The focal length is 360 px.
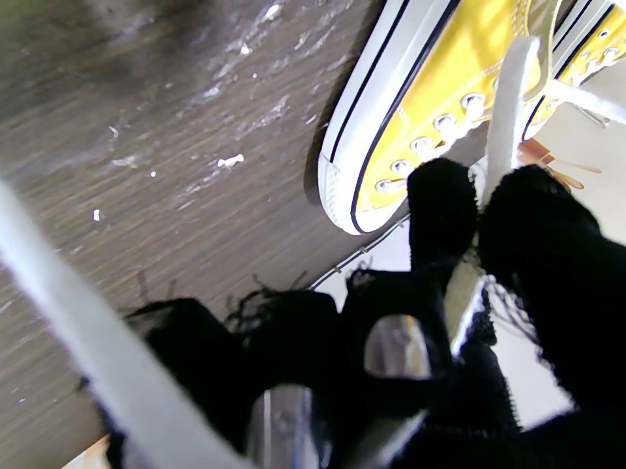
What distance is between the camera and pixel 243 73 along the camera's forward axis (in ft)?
0.501

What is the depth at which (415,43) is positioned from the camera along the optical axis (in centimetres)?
16.3

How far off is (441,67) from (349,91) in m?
0.051

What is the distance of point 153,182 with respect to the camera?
6.56 inches

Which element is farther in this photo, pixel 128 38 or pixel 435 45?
pixel 435 45

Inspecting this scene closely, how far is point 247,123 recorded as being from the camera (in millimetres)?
176

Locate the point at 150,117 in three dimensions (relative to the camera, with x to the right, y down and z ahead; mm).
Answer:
(-61, -44, 141)

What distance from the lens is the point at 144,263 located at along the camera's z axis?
208 mm

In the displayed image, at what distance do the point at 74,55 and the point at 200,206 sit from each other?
3.98 inches

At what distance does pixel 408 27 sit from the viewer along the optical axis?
0.538 ft

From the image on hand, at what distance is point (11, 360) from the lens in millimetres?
196

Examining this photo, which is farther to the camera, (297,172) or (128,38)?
(297,172)

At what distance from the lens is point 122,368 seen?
6.2 centimetres

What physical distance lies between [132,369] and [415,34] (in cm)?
17.1

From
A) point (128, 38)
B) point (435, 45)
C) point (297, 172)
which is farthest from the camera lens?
point (297, 172)

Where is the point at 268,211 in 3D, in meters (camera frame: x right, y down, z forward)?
(-0.031, -0.016, 0.256)

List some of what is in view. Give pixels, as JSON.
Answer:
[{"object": "flat strand", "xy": [506, 110]}]

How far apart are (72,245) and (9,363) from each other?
0.091m
